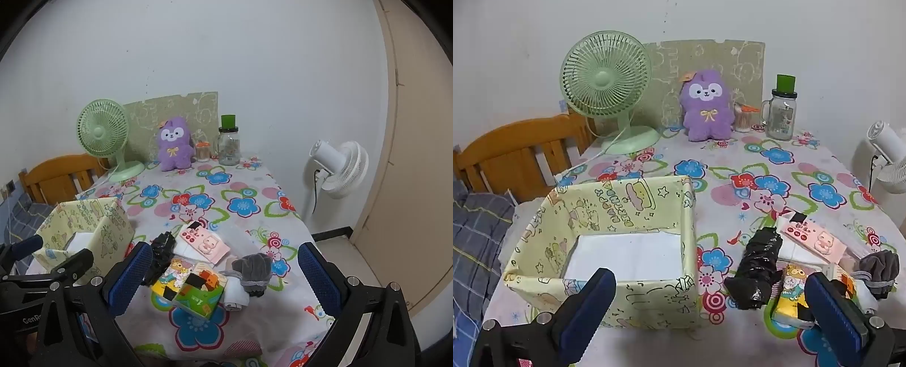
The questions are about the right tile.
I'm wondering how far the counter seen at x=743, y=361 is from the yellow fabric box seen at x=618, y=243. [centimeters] I'd say 22.9 cm.
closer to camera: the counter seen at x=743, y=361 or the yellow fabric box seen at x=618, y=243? Should be the counter.
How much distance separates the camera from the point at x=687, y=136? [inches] Roughly 25.9 in from the viewpoint.
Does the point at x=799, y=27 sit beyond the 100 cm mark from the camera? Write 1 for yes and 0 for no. 0
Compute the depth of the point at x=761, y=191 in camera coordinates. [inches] Around 15.9 in.
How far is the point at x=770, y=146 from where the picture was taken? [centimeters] It's roughly 56.9 cm from the lens.
